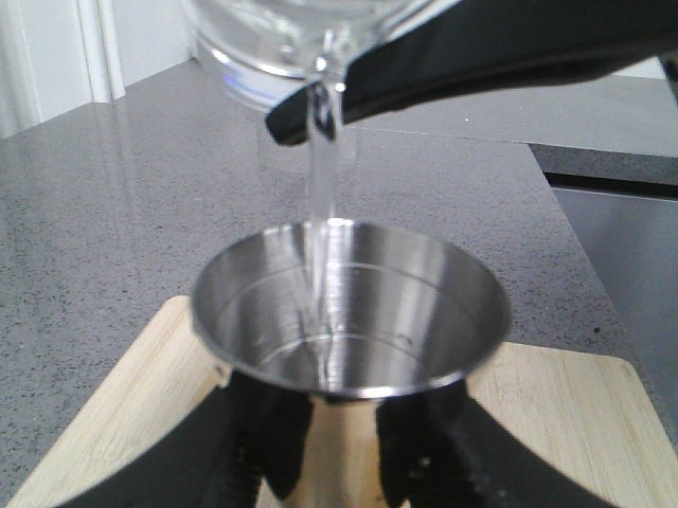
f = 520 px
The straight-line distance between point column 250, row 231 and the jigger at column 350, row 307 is 35.8 cm.
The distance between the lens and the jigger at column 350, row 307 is 10.4 cm.
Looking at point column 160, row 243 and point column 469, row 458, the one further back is point column 160, row 243.
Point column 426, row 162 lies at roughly 63.4 cm from the camera.
